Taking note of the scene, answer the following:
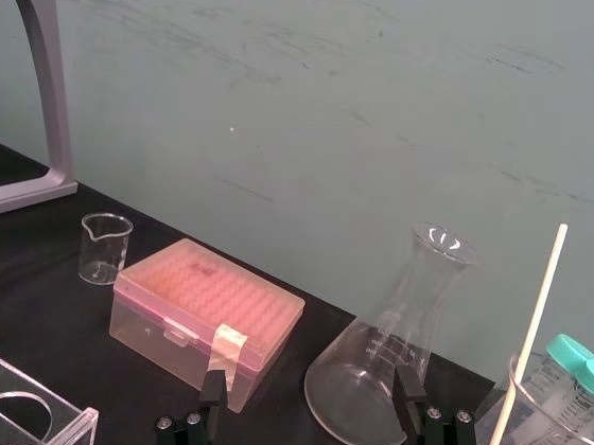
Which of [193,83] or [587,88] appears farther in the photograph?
[193,83]

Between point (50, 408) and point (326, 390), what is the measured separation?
0.640ft

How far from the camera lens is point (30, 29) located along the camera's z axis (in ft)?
1.132

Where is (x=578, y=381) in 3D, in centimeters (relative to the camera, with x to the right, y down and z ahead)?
(17.4, 9.9, 25.7)

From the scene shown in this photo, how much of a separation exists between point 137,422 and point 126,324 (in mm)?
67

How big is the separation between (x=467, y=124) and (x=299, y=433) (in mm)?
473

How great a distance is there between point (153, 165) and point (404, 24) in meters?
0.474

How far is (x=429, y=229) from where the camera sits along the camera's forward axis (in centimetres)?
26.5

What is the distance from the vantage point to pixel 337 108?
2.057ft

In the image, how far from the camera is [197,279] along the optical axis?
307 millimetres

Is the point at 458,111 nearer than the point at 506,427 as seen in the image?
No

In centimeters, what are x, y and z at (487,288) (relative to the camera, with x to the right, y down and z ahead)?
(29.0, 10.2, 64.0)

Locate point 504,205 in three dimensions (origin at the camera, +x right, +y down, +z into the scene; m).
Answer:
(0.293, -0.024, 0.597)

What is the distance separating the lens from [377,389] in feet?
1.029

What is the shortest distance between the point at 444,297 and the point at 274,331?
11.4cm

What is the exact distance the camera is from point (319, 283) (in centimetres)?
72.6

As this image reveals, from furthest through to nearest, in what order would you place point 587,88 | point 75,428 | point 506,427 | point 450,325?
point 450,325, point 587,88, point 506,427, point 75,428

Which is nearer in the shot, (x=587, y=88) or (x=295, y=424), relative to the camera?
(x=295, y=424)

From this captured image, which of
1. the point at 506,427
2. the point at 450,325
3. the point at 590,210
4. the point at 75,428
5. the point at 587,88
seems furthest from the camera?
the point at 450,325

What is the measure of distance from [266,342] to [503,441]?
6.59 inches

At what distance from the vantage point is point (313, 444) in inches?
10.71

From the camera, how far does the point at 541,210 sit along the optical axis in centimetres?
58.5

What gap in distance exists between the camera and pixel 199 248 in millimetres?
340
